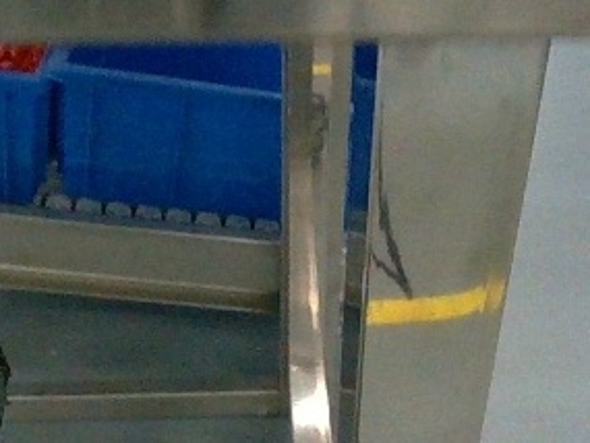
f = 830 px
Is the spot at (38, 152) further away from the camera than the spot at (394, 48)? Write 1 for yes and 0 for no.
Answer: 1
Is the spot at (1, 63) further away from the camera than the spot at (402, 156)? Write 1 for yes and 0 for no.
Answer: 1
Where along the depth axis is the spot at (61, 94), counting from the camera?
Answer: 912 mm
